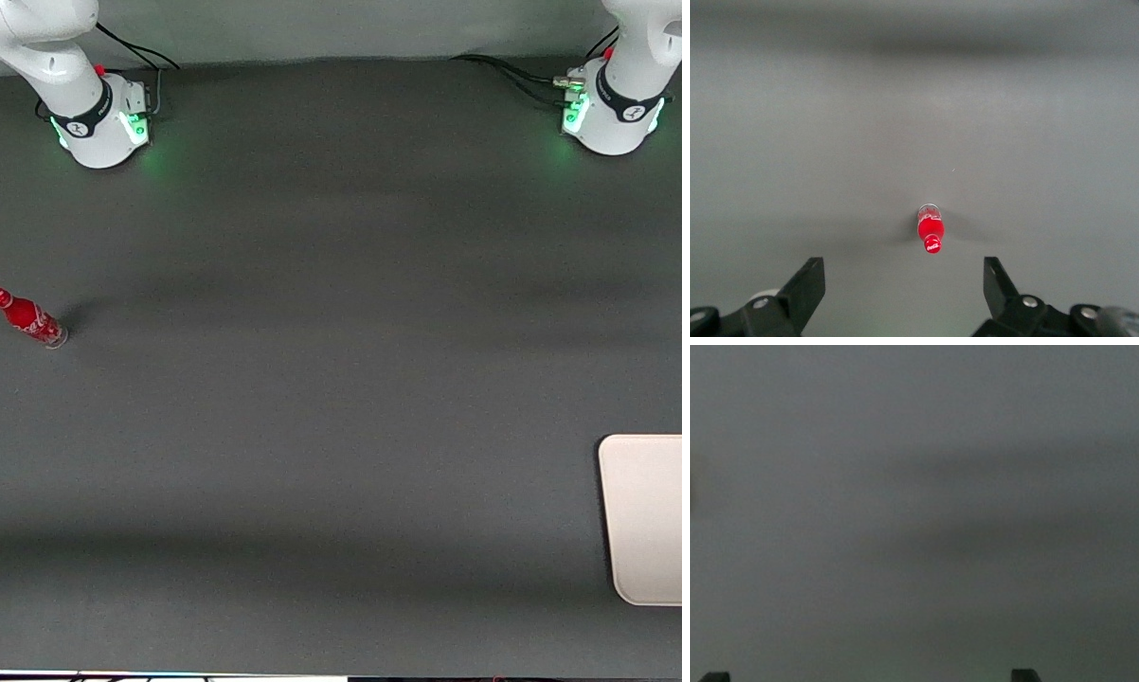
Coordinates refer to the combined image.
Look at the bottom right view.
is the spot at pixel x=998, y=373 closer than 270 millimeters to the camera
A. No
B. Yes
A
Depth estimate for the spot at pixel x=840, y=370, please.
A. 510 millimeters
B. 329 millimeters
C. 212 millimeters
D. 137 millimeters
A
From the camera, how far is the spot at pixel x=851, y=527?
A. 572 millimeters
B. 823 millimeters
A
